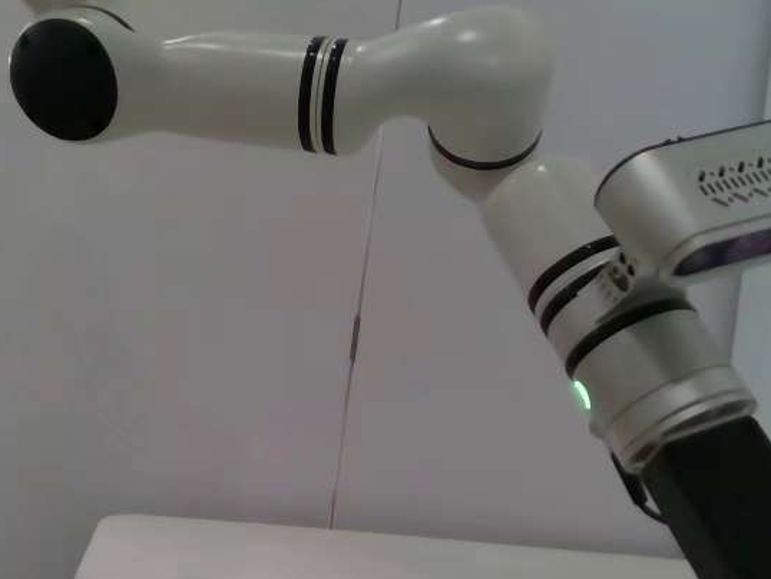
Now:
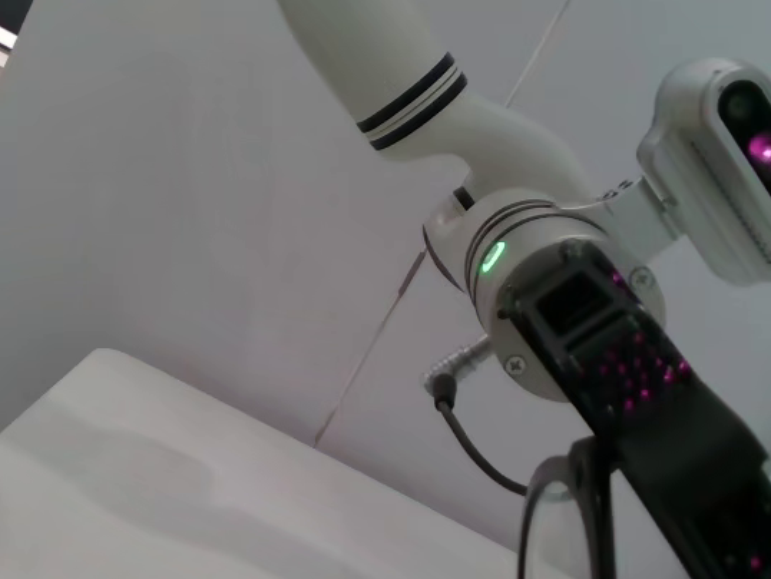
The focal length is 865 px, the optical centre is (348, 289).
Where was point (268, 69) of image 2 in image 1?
[166, 211]
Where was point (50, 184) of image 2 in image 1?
[5, 385]
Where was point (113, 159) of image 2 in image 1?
[55, 341]
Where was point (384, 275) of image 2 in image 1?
[335, 350]
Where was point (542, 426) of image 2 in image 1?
[522, 428]
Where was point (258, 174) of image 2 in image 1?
[190, 304]
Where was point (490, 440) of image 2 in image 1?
[483, 458]
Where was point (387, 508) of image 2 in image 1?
[418, 555]
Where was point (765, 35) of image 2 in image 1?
[568, 32]
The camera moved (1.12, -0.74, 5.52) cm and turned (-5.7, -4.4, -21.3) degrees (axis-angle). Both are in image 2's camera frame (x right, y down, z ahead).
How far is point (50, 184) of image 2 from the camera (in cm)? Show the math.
Same point in image 1: (5, 385)
Lens distortion: small
With the camera's turn undone = (5, 385) rotated by (5.7, 4.4, 21.3) degrees = (83, 184)
Disparity in x = 83 − 50 = 33 px
Pixels from centre = 83 − 348 = -265 px
Depth = (focal length × move right − pixels from centre × move ahead) ÷ disparity = (865 × 1.12 − (-265) × 5.52) ÷ 33 = (968.8 − (-1462.8)) ÷ 33 = 2431.6 ÷ 33 = 73.7 cm
